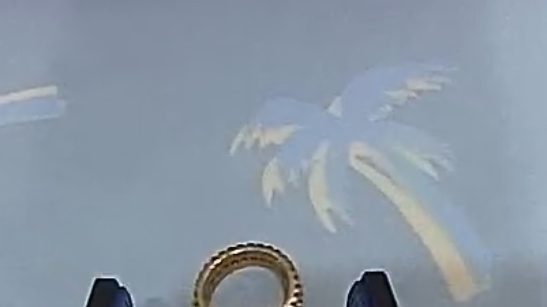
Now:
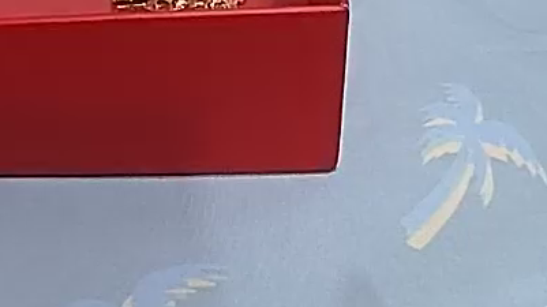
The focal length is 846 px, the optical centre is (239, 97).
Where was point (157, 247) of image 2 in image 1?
[375, 42]
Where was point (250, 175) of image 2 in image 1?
out of view
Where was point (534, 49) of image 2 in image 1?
out of view
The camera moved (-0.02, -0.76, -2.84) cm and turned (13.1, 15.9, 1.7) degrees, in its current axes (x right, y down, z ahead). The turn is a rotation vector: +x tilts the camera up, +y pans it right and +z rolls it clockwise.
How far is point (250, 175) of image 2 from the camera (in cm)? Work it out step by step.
In image 1: out of view, so can't triangulate
Depth ≈ 21.1 cm
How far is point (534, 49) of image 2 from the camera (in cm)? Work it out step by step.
In image 1: out of view, so can't triangulate
Depth ≈ 24.8 cm
